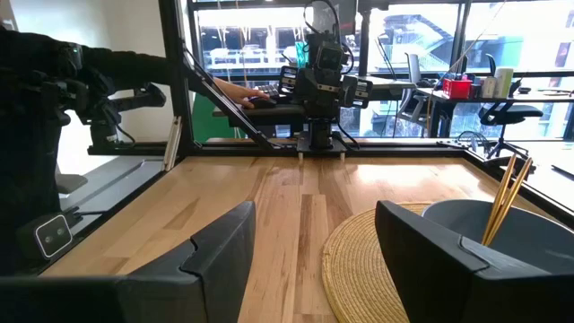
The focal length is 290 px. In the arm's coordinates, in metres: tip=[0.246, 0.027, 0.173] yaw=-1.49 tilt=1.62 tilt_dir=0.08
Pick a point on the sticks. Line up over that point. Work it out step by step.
Sticks: pixel (504, 202)
Spot straight below the gripper: below the picture
Gap right in the picture ≈ 0.238 m
Gap up in the picture ≈ 0.215 m
Picture right, in the arm's axes = (cos(yaw), sin(yaw)) = (cos(-1.49), sin(-1.49)) = (0.081, -0.997)
Picture up, in the arm's axes = (-sin(yaw), cos(yaw)) = (0.997, 0.081)
Move = gap right · picture right + gap up · picture up = 0.238 · (0.081, -0.997) + 0.215 · (0.997, 0.081) = (0.234, -0.220) m
New position = tip + move = (0.246, 0.027) + (0.234, -0.220) = (0.480, -0.193) m
Distance to move = √(0.234² + (-0.220)²) = 0.321 m
Lined up before moving (within 0.02 m)? 0.321 ≥ 0.02, so no
